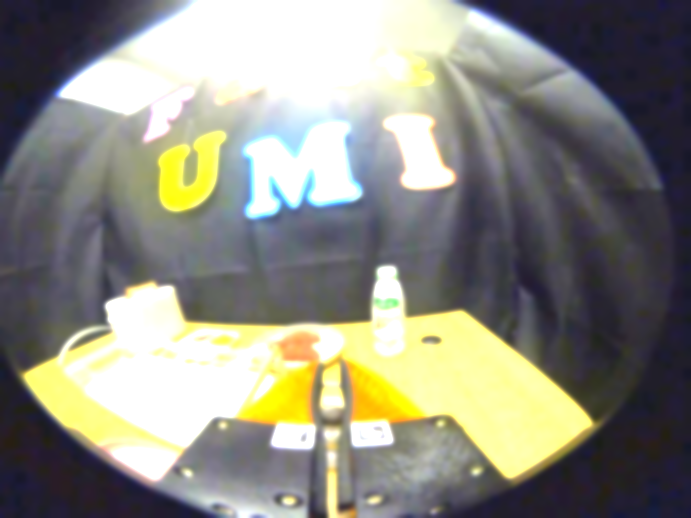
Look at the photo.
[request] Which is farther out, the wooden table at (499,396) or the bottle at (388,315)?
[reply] The bottle.
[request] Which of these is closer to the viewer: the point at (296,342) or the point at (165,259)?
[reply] The point at (296,342).
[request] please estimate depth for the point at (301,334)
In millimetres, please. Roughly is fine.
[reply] 512 mm.
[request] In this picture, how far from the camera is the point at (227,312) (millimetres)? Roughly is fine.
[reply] 651 mm.
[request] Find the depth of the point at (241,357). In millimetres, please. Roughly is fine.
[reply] 223 mm.
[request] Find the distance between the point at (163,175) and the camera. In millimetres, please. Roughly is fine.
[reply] 625 mm.
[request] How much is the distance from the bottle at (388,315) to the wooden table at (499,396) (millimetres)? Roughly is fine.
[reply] 251 mm.
